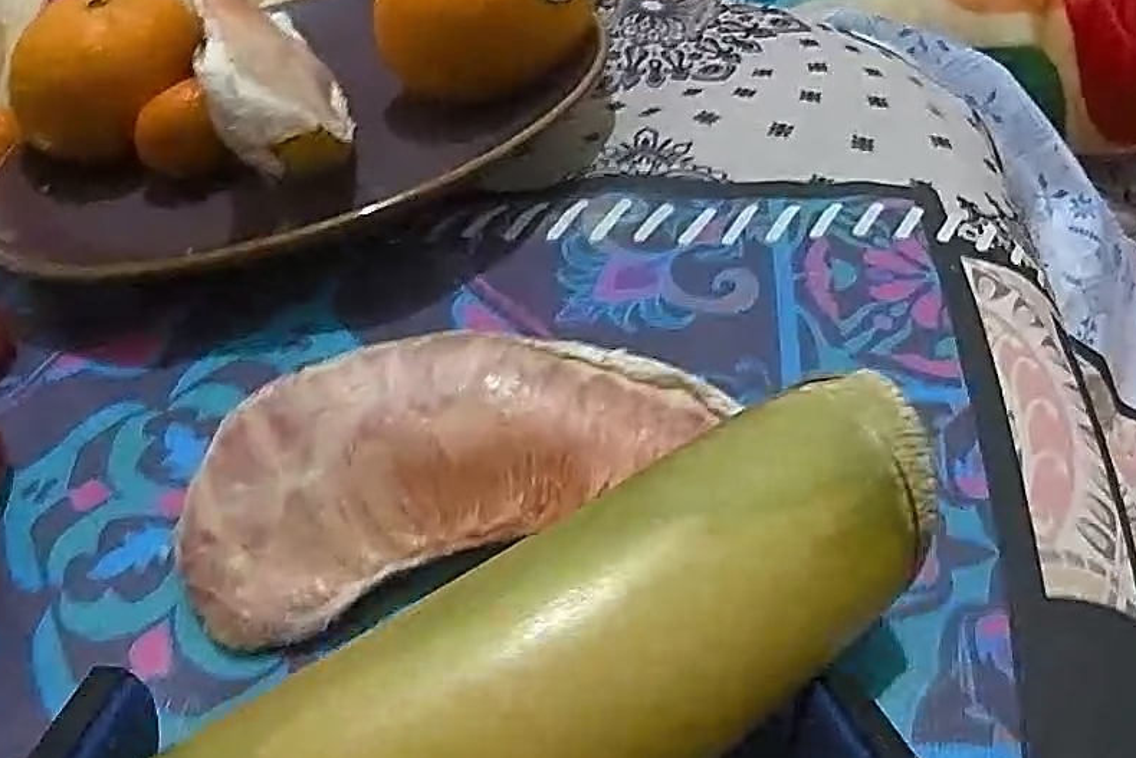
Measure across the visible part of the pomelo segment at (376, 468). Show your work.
Real span ~ 8.2 cm
Endpoints: (177, 563), (624, 352)
Apparent span = sqrt((624 - 177)**2 + (563 - 352)**2) = 494 px
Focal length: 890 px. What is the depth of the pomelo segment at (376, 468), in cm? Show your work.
Distance from the camera = focal length * real span / apparent span = 890 * 8.2 / 494 = 14.8 cm
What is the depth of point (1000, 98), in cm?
33.1
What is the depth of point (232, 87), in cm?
17.8
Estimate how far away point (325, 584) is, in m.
0.137
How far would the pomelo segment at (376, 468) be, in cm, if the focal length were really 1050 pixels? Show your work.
Distance from the camera = focal length * real span / apparent span = 1050 * 8.2 / 494 = 17.4 cm
